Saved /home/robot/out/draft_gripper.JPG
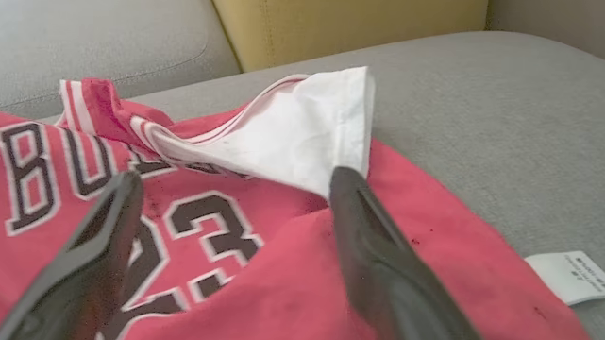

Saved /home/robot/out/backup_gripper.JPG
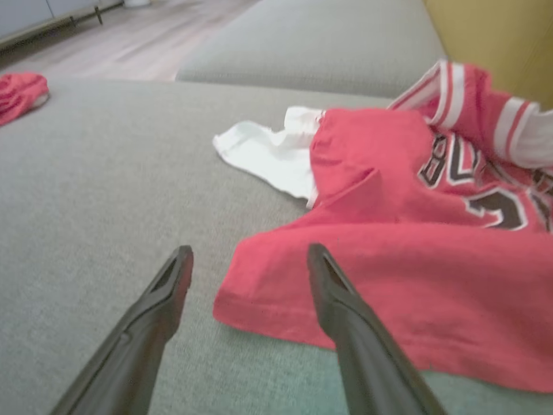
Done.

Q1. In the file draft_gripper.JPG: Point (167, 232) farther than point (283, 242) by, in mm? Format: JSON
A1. {"estimate_mm": 43}

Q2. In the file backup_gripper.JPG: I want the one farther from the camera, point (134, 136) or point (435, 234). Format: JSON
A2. {"estimate": "point (134, 136)"}

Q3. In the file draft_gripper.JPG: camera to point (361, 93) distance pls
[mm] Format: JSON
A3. {"estimate_mm": 288}

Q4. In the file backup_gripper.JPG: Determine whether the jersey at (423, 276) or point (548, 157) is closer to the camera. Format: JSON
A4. {"estimate": "jersey at (423, 276)"}

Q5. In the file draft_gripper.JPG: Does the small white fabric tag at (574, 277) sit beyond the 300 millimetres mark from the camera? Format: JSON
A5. {"estimate": false}

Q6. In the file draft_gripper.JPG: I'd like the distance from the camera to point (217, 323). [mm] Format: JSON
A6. {"estimate_mm": 187}

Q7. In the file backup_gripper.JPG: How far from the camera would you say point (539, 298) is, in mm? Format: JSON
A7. {"estimate_mm": 138}

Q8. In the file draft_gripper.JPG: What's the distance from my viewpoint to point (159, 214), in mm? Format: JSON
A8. {"estimate_mm": 252}

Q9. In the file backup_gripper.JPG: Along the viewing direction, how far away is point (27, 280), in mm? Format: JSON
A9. {"estimate_mm": 174}

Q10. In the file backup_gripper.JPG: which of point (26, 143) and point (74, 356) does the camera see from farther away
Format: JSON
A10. {"estimate": "point (26, 143)"}

